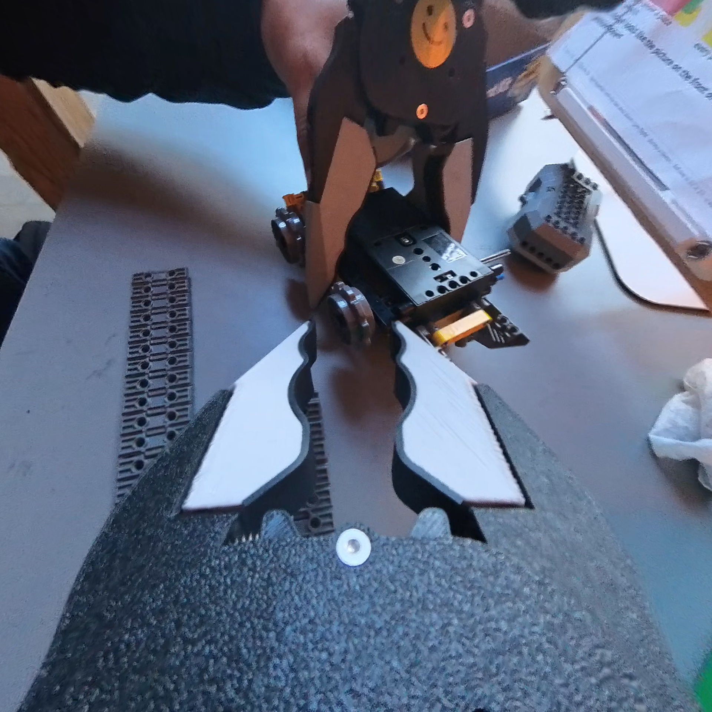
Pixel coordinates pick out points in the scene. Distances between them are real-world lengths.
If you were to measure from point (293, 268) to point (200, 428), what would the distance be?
0.613 ft

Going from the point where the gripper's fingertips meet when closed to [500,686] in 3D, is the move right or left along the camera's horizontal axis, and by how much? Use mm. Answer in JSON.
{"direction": "right", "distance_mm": 19}

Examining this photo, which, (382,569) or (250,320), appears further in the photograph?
(250,320)

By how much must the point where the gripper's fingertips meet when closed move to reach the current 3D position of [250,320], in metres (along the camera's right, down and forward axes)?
(-0.077, -0.012, 0.065)

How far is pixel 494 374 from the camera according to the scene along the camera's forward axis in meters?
0.217

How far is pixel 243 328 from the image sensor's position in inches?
8.43

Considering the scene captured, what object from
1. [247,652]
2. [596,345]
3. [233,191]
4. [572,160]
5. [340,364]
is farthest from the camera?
[572,160]

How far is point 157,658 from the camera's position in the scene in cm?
4.0

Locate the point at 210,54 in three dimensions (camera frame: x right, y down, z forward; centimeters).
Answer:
(-9.3, -19.3, 19.1)

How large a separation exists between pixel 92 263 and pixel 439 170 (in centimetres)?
25.8

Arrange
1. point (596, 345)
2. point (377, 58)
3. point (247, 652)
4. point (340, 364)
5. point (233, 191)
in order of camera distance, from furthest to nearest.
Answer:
point (233, 191)
point (596, 345)
point (340, 364)
point (377, 58)
point (247, 652)

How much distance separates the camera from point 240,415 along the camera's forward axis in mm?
83

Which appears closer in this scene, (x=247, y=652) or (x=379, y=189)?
(x=247, y=652)

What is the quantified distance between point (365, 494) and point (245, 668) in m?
0.143

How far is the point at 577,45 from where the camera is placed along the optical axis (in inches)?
10.42

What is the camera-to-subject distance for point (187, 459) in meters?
0.071

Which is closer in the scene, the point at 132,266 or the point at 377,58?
the point at 377,58

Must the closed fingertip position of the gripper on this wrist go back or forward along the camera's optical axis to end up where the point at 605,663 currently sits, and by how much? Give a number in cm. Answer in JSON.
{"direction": "back", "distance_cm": 11.3}

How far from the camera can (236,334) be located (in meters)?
0.212

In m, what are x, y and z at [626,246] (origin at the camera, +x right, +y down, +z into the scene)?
(0.260, -0.105, 0.287)

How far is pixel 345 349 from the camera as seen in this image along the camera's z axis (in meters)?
0.215

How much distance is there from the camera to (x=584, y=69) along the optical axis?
0.844 feet

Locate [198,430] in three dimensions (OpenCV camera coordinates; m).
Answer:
(-0.042, 0.020, 0.079)

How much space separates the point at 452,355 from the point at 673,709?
0.190 m

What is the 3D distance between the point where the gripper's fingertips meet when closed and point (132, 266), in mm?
194

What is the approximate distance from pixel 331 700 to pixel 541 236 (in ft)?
0.933

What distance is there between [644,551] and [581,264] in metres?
0.226
